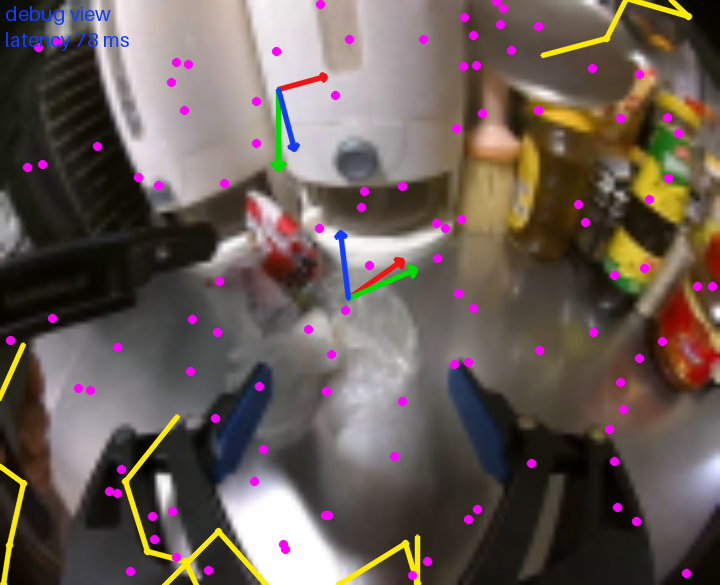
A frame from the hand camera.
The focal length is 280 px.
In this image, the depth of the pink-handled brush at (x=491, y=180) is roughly 8.0 inches.
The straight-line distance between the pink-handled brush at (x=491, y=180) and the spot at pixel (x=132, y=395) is 13.8 inches.
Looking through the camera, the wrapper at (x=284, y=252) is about 6.7 inches away.
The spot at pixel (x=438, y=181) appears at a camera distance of 7.7 inches.
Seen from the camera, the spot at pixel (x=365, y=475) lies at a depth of 4.8 inches.
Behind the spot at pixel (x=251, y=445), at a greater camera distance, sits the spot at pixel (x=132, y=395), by 0.9 inches.
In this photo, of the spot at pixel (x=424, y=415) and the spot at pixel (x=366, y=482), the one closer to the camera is the spot at pixel (x=366, y=482).
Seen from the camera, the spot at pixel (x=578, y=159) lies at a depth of 5.5 inches.
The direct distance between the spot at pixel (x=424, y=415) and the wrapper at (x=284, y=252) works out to 5.1 inches.
